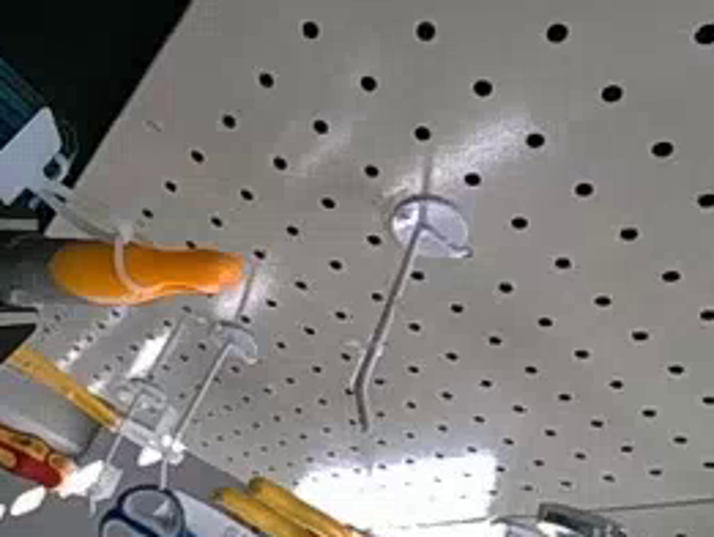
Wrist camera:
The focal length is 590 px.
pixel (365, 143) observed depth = 0.244 m
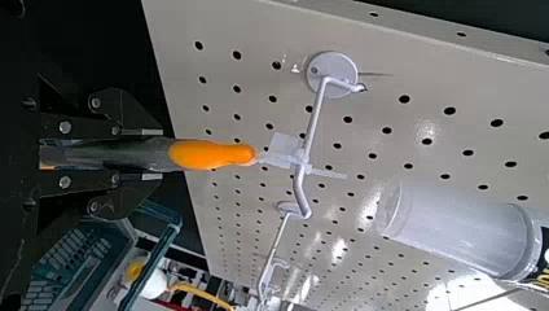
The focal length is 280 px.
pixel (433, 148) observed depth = 0.199 m
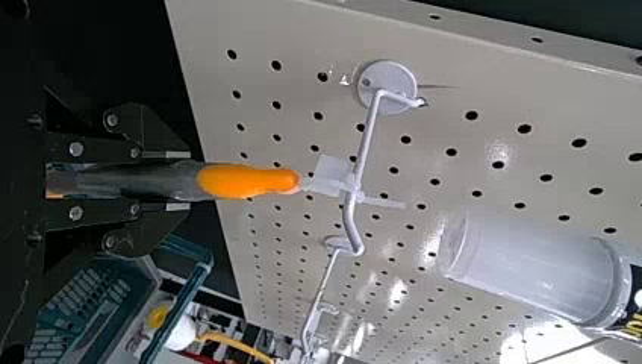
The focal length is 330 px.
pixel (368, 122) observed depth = 0.166 m
